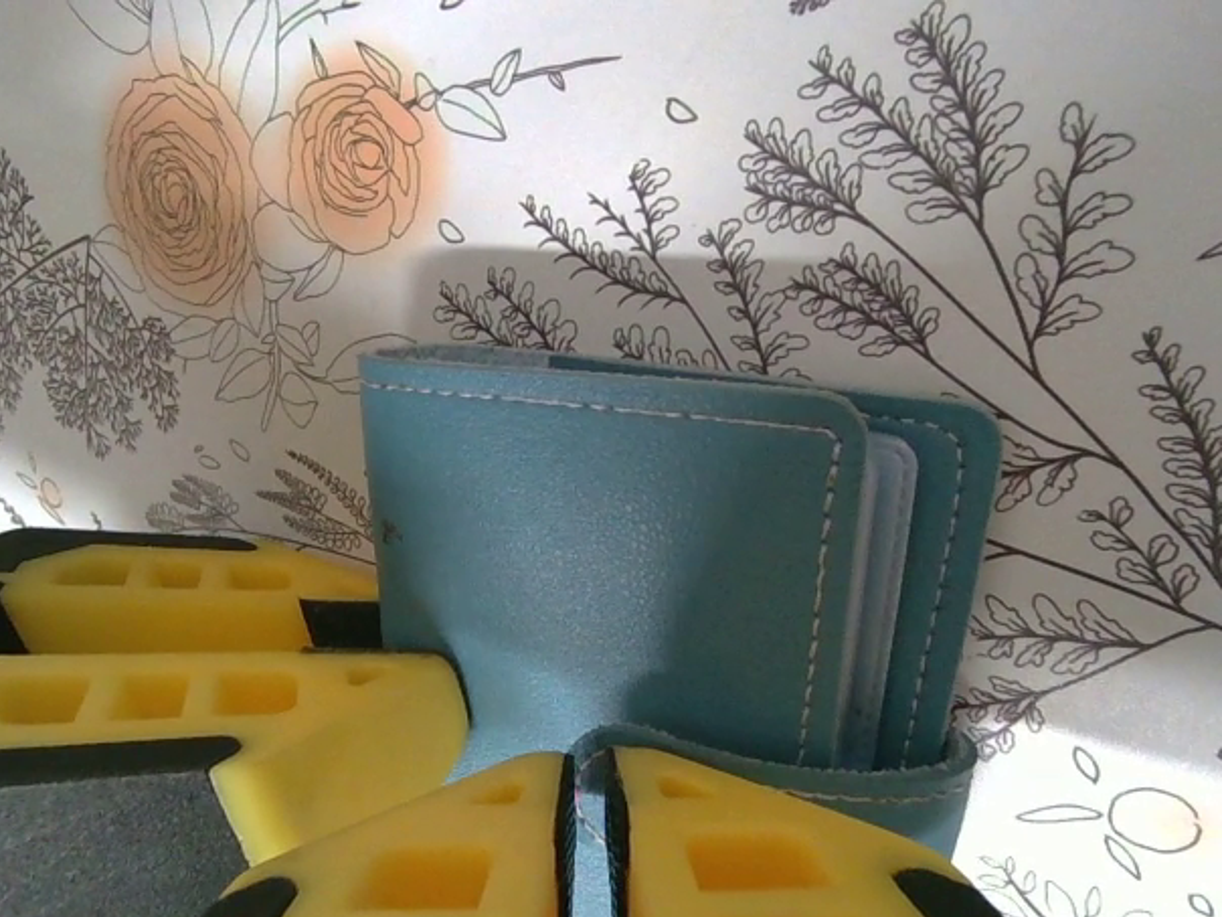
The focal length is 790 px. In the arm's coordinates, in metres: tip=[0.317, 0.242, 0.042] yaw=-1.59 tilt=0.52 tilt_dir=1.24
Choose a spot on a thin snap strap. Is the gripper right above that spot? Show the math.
Thin snap strap: at (858, 784)
Going straight down, the gripper lands at: (632, 734)
Error right in the image ≈ 0.029 m
Error up in the image ≈ 0.003 m
Image right, in the arm's axes = (cos(yaw), sin(yaw)) = (cos(-1.59), sin(-1.59)) = (-0.019, -1.000)
Image up, in the arm's axes = (-sin(yaw), cos(yaw)) = (1.000, -0.019)
Move = error right × image right + error up × image up = 0.029 × (-0.019, -1.000) + 0.003 × (1.000, -0.019) = (0.002, -0.029) m
Goal = tip + move = (0.317, 0.242) + (0.002, -0.029) = (0.319, 0.213) m
Length of the move = √(0.002² + (-0.029)²) = 0.029 m
Lined up (within 0.02 m)? 0.029 ≥ 0.02, so no
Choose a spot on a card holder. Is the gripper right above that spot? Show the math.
Card holder: at (595, 547)
Going straight down, the gripper lands at: (632, 734)
Error right in the image ≈ -0.004 m
Error up in the image ≈ 0.026 m
Image right, in the arm's axes = (cos(yaw), sin(yaw)) = (cos(-1.59), sin(-1.59)) = (-0.019, -1.000)
Image up, in the arm's axes = (-sin(yaw), cos(yaw)) = (1.000, -0.019)
Move = error right × image right + error up × image up = -0.004 × (-0.019, -1.000) + 0.026 × (1.000, -0.019) = (0.026, 0.004) m
Goal = tip + move = (0.317, 0.242) + (0.026, 0.004) = (0.343, 0.246) m
Length of the move = √(0.026² + 0.004²) = 0.026 m
Lined up (within 0.02 m)? 0.026 ≥ 0.02, so no
